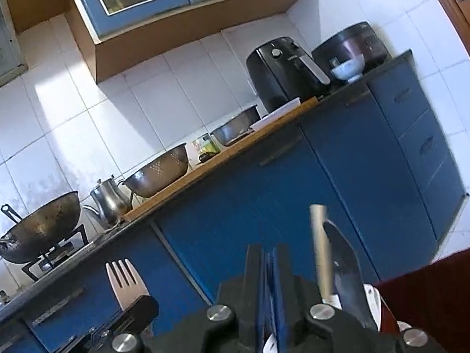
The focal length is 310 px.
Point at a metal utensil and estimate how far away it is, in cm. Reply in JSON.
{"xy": [169, 166], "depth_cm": 79.1}
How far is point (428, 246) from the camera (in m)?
1.09
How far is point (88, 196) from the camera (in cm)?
99.5
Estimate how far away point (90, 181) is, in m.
1.01
